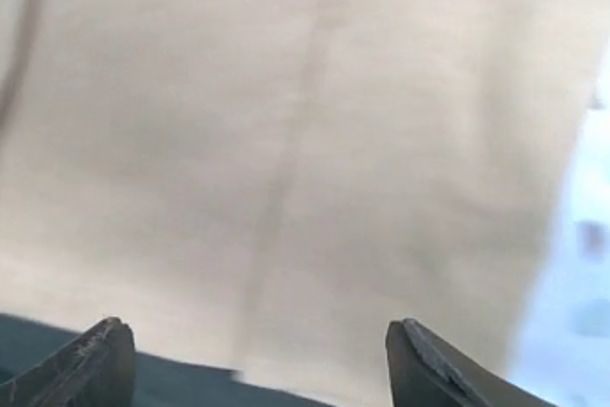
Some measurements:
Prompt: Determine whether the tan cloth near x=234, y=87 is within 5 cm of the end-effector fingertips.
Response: No.

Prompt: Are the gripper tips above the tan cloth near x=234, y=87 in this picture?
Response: No.

